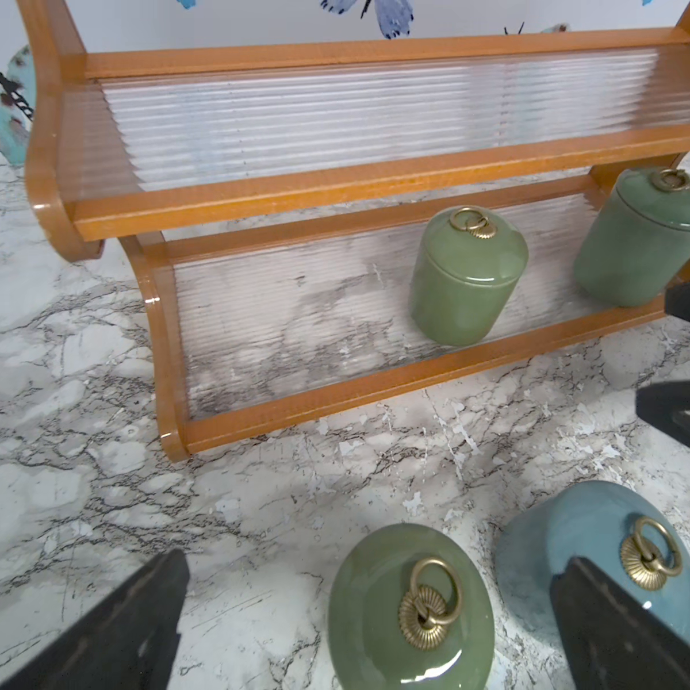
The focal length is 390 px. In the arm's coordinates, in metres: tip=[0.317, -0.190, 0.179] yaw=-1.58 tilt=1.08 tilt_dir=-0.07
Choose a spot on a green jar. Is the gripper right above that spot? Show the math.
Green jar: pixel (411, 604)
Spot straight below the gripper: (342, 601)
Offset right in the image ~ 0.028 m
Offset up in the image ~ -0.002 m
Image right, in the arm's axes = (cos(yaw), sin(yaw)) = (cos(-1.58), sin(-1.58)) = (-0.009, -1.000)
Image up, in the arm's axes = (-sin(yaw), cos(yaw)) = (1.000, -0.009)
Move = offset right * image right + offset up * image up = 0.028 * (-0.009, -1.000) + (-0.002) * (1.000, -0.009) = (-0.002, -0.028) m
New position = tip + move = (0.317, -0.190) + (-0.002, -0.028) = (0.315, -0.218) m
Distance to move = sqrt((-0.002)**2 + (-0.028)**2) = 0.028 m
Lined up (within 0.02 m)? 0.028 >= 0.02, so no
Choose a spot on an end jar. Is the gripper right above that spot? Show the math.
End jar: pixel (644, 238)
Spot straight below the gripper: (342, 601)
Offset right in the image ~ 0.226 m
Offset up in the image ~ 0.224 m
Image right, in the arm's axes = (cos(yaw), sin(yaw)) = (cos(-1.58), sin(-1.58)) = (-0.009, -1.000)
Image up, in the arm's axes = (-sin(yaw), cos(yaw)) = (1.000, -0.009)
Move = offset right * image right + offset up * image up = 0.226 * (-0.009, -1.000) + 0.224 * (1.000, -0.009) = (0.222, -0.228) m
New position = tip + move = (0.317, -0.190) + (0.222, -0.228) = (0.539, -0.418) m
Distance to move = sqrt(0.222**2 + (-0.228)**2) = 0.318 m
Lined up (within 0.02 m)? 0.318 >= 0.02, so no
